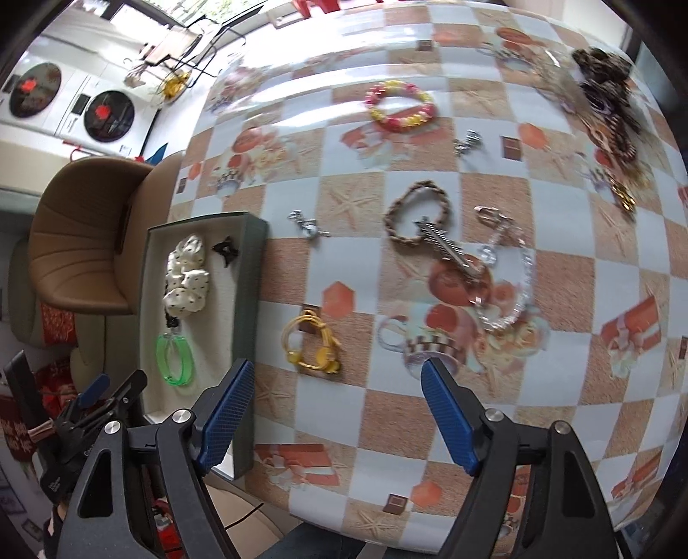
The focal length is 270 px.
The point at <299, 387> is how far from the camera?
Its depth is about 24.0 centimetres.
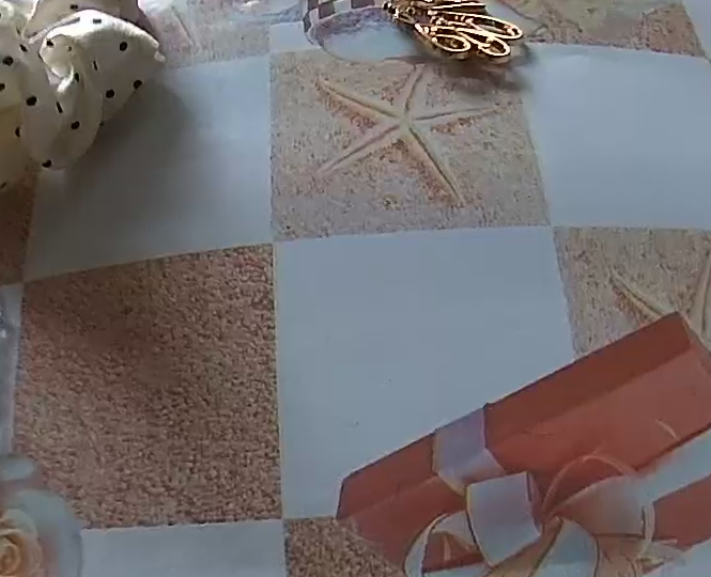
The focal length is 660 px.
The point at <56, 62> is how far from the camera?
Its depth is about 14.9 centimetres.
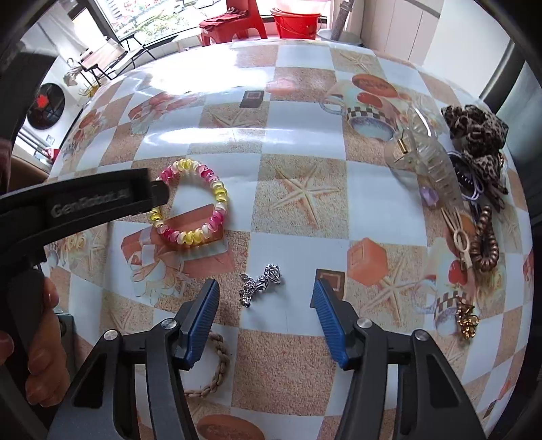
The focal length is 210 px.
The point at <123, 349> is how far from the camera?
Its depth is about 5.9 centimetres.
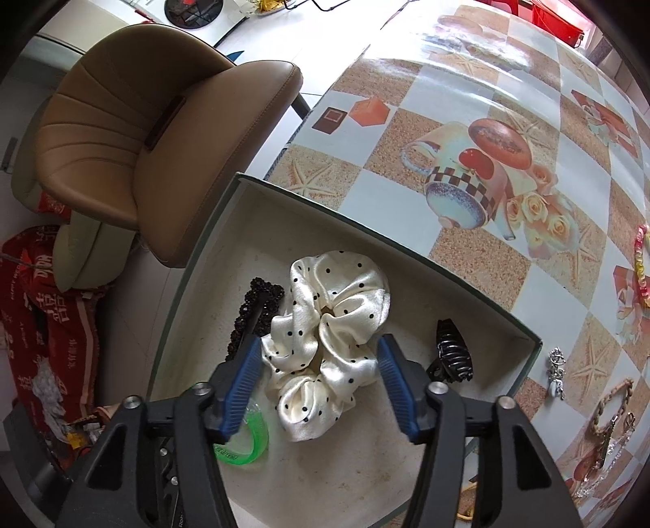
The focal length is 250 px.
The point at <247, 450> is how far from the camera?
Its depth is about 16.7 centimetres.
